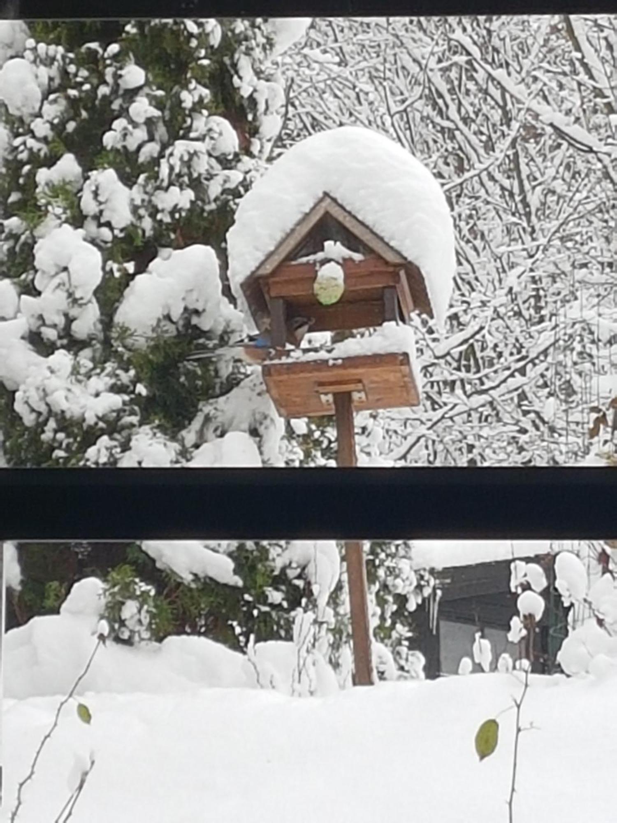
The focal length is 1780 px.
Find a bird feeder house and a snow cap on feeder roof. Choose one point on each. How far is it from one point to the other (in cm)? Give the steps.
Bird feeder house: pixel (352, 309), depth ≈ 430.3 cm
Snow cap on feeder roof: pixel (360, 193), depth ≈ 427.8 cm
Offset across the image ≈ 27.8 cm
Depth offset = 430.3 − 427.8 = 2.5 cm
Straight-line distance = √(offset across the image² + depth offset²) = √(27.8² + 2.5²) = 27.9 cm
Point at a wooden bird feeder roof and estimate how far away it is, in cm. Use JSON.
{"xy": [357, 275], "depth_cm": 426.3}
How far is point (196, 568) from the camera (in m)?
4.405
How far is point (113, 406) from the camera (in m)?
4.447
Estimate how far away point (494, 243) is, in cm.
442.6
